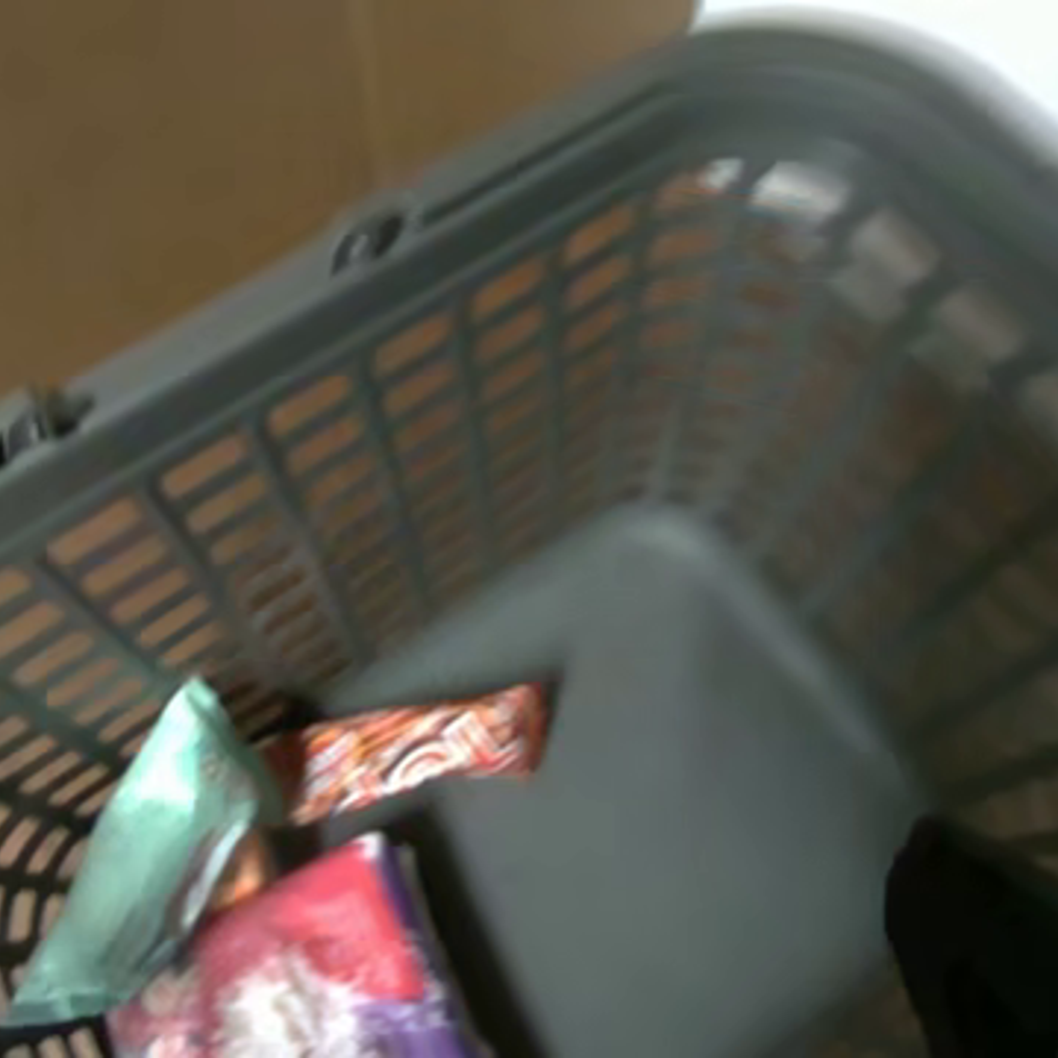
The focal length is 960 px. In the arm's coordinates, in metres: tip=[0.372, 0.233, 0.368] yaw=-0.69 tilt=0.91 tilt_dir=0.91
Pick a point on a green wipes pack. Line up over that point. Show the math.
Green wipes pack: at (198, 792)
Where the gripper would land: (454, 964)
Offset right in the picture ≈ -0.097 m
Offset up in the picture ≈ 0.058 m
Picture right, in the arm's axes = (cos(yaw), sin(yaw)) = (cos(-0.69), sin(-0.69)) = (0.771, -0.637)
Picture up, in the arm's axes = (-sin(yaw), cos(yaw)) = (0.637, 0.771)
Move = offset right × picture right + offset up × picture up = -0.097 × (0.771, -0.637) + 0.058 × (0.637, 0.771) = (-0.038, 0.107) m
Goal = tip + move = (0.372, 0.233) + (-0.038, 0.107) = (0.334, 0.340) m
Length of the move = √((-0.038)² + 0.107²) = 0.114 m
Lined up to begin with (within 0.02 m)? 0.114 ≥ 0.02, so no
